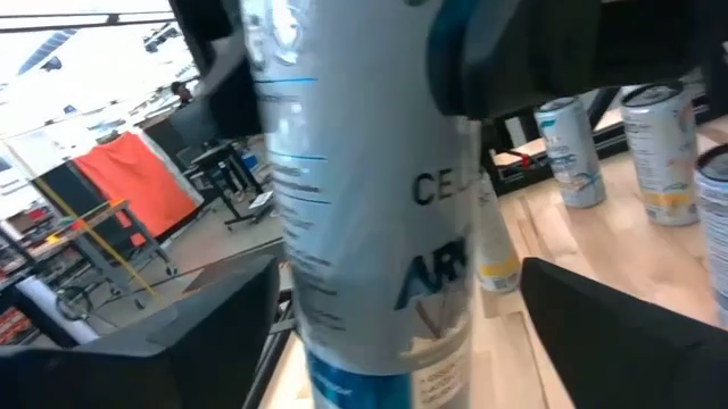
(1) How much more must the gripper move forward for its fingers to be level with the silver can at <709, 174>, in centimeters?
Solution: 14.1 centimeters ahead.
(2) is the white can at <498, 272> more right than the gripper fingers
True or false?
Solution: True.
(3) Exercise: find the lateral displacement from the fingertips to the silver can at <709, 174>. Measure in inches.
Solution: Approximately 8.6 inches right.
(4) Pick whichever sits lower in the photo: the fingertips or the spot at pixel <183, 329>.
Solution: The spot at pixel <183, 329> is lower in the photo.
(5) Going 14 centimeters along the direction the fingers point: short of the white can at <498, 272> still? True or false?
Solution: True.
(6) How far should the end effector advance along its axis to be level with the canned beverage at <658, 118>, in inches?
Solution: 10.9 inches or so.
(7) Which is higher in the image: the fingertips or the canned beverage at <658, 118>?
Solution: The canned beverage at <658, 118> is higher in the image.
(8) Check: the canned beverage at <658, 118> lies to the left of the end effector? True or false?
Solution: False.
